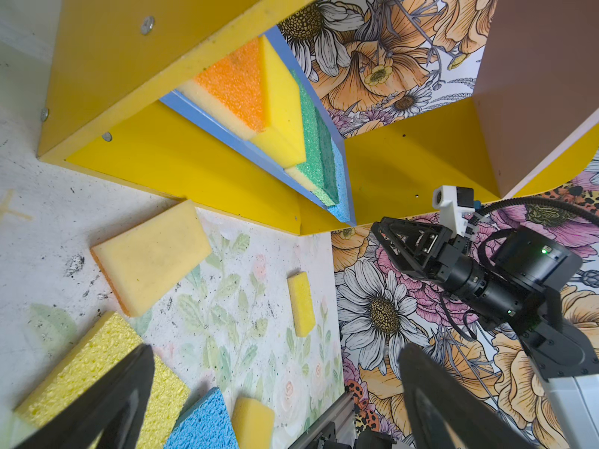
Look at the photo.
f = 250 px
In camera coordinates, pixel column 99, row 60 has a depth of 15.8 cm.
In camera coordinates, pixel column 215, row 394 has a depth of 29.2 cm.
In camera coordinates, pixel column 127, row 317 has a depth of 23.3 cm.
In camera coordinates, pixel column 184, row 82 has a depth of 13.3 cm.
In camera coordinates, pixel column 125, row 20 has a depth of 14.9 cm.
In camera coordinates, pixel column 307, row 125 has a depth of 29.7 cm.
